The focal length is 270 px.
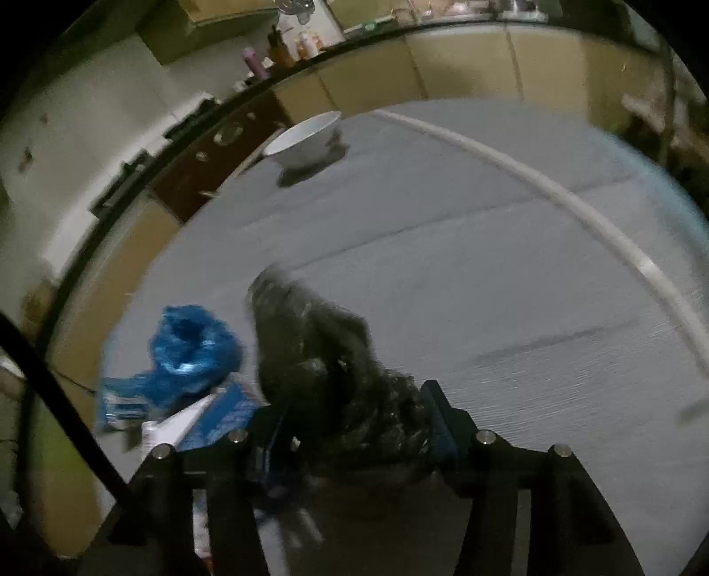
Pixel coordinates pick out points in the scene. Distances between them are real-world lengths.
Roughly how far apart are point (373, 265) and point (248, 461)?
0.151m

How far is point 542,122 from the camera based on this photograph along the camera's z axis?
0.215 metres

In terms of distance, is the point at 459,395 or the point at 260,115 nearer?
the point at 459,395

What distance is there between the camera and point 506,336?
0.128 m

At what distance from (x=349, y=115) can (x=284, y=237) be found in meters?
1.166

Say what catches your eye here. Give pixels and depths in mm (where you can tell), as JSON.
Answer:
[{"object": "white bowl", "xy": [306, 137]}, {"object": "black trash bag", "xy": [328, 354], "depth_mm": 95}, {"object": "blue bag", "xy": [191, 349], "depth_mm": 164}, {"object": "white strip", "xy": [576, 204], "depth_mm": 146}]

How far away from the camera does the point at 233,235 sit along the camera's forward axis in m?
0.320

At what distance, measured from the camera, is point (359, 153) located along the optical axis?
12.08 inches

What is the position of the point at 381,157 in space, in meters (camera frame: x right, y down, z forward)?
(0.026, -0.178, 0.277)

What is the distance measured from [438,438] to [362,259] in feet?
0.472

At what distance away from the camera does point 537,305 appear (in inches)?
5.04

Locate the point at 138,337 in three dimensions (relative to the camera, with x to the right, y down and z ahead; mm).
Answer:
(-328, 37, 307)

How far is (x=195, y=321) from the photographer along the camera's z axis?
0.168m

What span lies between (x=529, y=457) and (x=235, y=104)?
0.916 m

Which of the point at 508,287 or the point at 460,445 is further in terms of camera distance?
the point at 508,287

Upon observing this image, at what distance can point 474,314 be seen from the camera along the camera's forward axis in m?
0.142

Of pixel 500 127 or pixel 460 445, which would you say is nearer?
pixel 460 445

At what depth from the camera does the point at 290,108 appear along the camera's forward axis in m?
0.797
